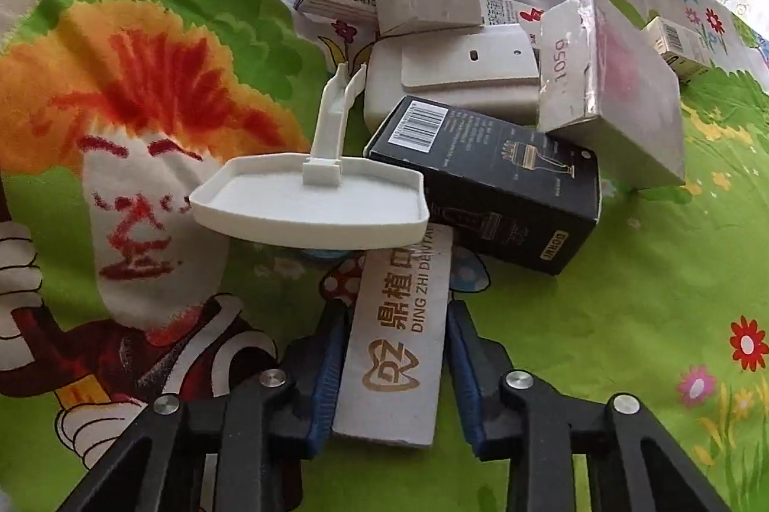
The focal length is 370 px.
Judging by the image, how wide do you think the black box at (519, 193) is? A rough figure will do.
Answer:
Around 5 centimetres.
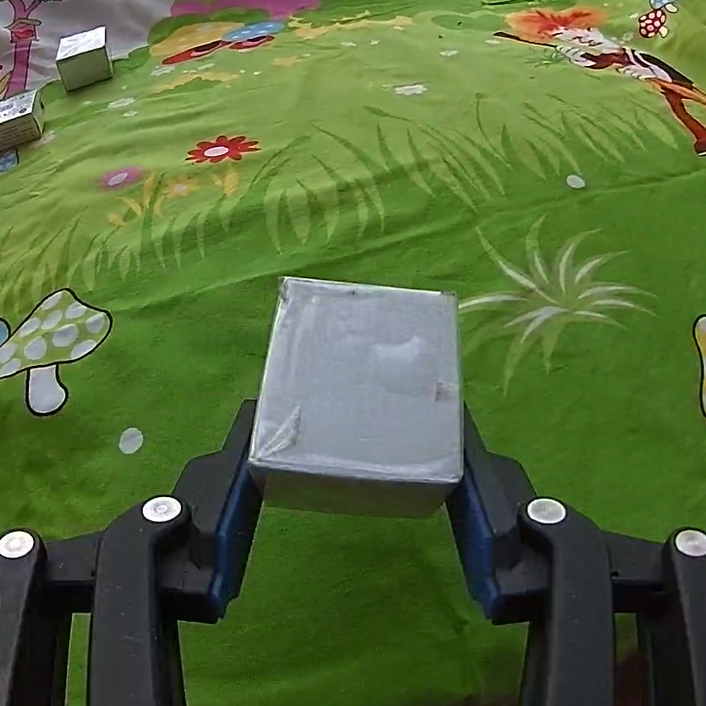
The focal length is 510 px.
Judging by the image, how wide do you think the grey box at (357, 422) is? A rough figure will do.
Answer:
Around 4 centimetres.
